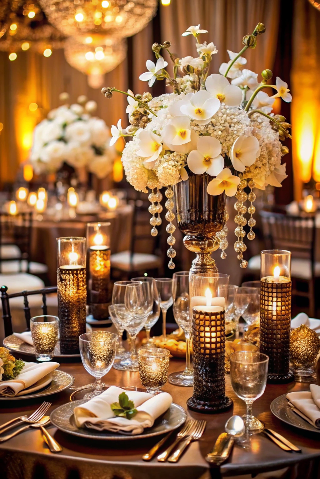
The span of the tall cylindrical candle holder at (208, 342) along its longest direction is 31cm.
The span of the wine glass at (183, 324) along its longest direction is 29cm.
The span of the silver charger plate at (156, 429) along its longest direction is 27cm.
The span of the glass hurricane candle holder at (276, 312) along its longest direction is 32cm.
The span of the folded napkin at (114, 423) along its longest direction is 20cm.
